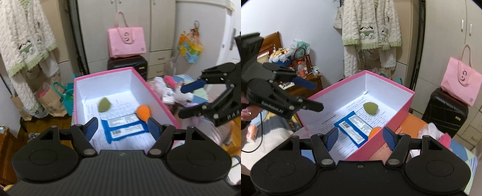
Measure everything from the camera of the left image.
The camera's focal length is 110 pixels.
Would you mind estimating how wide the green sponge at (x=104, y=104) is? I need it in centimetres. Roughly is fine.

About 5 cm.

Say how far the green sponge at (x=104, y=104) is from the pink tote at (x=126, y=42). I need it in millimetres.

About 694 mm.

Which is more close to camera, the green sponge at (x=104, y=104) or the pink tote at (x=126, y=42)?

The green sponge.

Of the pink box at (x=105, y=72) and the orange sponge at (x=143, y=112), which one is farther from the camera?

The pink box.

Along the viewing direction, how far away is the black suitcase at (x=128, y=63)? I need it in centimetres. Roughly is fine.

About 93 cm.

